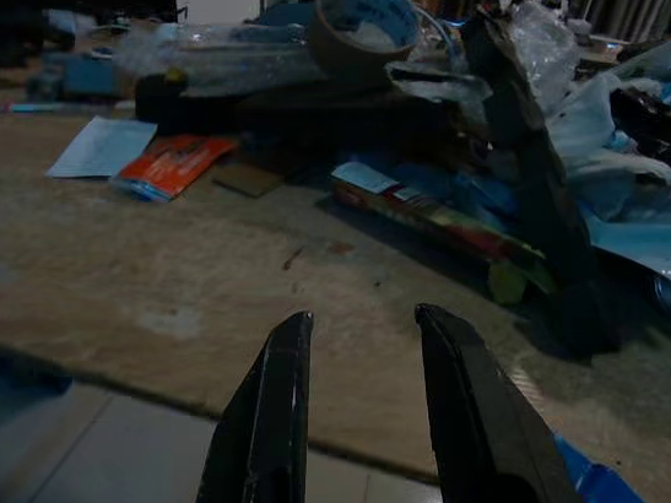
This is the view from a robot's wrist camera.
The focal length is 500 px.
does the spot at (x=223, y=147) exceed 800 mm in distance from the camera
nope
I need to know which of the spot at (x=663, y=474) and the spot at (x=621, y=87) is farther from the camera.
spot at (x=621, y=87)
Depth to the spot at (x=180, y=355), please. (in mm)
228
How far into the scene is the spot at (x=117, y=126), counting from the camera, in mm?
415
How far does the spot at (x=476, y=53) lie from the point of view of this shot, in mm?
354
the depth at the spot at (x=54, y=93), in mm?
471
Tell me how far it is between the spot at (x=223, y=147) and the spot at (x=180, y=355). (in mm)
220
